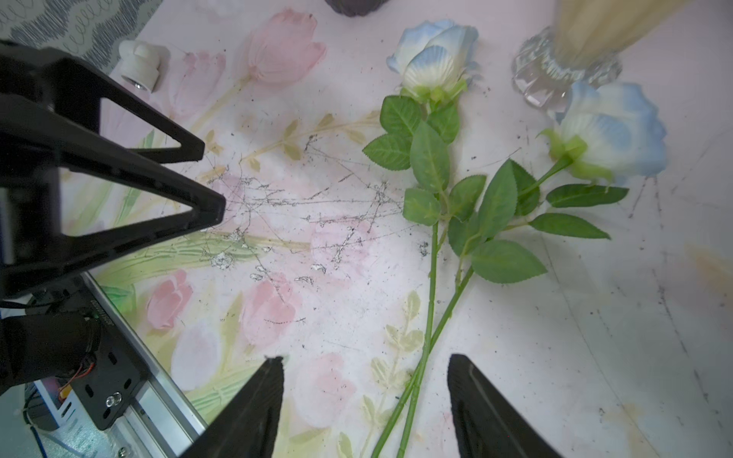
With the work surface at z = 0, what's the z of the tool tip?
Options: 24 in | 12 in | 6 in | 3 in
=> 6 in
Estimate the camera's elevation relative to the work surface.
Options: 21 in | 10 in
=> 10 in
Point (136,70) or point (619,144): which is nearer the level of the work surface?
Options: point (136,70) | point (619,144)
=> point (136,70)
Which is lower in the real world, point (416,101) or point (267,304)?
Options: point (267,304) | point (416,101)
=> point (267,304)
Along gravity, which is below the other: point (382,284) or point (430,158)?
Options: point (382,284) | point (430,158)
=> point (382,284)
